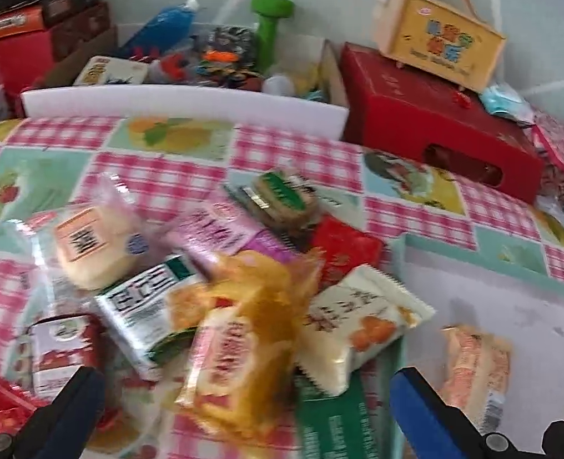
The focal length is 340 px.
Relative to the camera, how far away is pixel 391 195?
32.2 cm

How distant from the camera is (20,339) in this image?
171 mm

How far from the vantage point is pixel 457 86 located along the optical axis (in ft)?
1.764

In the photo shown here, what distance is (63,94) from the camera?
0.335 meters

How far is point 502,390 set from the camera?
0.168m

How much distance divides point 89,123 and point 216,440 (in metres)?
0.324

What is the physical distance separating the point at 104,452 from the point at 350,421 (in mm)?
141

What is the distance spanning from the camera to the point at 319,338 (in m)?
0.181

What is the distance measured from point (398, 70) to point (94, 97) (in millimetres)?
461

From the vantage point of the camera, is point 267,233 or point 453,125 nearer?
point 267,233

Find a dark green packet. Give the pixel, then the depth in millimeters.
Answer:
(339,442), 153 millimeters

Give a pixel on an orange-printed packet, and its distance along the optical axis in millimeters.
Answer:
[478,375], 173 millimeters

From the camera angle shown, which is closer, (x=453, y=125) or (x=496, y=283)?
(x=496, y=283)

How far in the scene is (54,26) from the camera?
0.380 m

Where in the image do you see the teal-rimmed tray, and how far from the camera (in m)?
[510,299], 0.268 m

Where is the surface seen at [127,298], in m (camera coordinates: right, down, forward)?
(-0.091, 0.039, 0.185)

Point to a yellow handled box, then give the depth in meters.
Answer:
(436,39), 0.466 meters

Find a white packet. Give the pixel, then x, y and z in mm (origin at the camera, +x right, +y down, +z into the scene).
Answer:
(358, 330), at (44, 55, 182)

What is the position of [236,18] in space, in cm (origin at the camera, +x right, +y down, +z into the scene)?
(-7.4, -40.3, 55.3)

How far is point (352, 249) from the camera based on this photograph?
10.23 inches

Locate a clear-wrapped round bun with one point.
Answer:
(95, 247)

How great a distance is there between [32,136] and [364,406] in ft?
1.267

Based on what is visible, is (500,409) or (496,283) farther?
(496,283)
